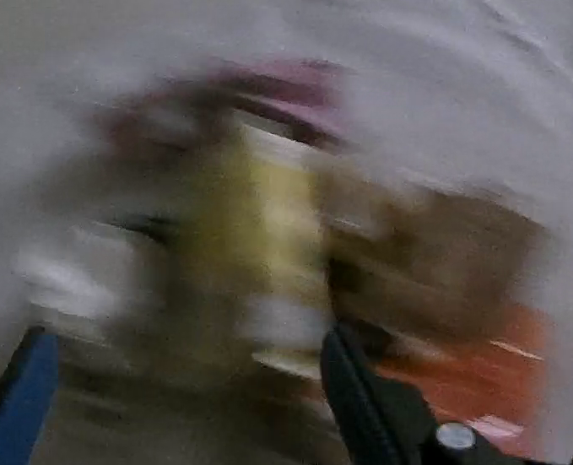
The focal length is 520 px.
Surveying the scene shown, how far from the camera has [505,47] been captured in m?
0.38

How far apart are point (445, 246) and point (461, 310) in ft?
0.10

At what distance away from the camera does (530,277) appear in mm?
198

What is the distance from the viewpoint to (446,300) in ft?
0.70

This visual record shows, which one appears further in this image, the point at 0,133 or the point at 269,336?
the point at 0,133

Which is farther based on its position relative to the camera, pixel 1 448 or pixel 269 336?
pixel 269 336

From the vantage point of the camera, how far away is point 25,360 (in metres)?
0.09

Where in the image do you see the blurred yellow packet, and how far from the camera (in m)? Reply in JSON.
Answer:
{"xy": [268, 229], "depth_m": 0.200}

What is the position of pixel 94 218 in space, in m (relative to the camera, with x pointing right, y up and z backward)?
(-0.116, 0.008, -0.298)

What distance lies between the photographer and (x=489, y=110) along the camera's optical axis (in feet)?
1.12

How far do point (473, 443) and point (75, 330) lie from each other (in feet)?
0.51

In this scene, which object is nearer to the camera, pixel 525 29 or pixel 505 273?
pixel 505 273

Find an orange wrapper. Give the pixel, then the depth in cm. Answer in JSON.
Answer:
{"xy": [472, 364], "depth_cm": 20.7}

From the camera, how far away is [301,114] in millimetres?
292

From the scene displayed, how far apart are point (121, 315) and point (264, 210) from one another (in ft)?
0.23

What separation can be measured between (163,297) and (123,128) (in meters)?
0.13

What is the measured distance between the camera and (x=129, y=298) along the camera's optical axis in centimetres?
19.5

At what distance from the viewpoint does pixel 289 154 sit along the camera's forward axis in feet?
0.78

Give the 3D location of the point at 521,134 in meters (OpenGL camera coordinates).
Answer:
(0.167, 0.064, -0.331)
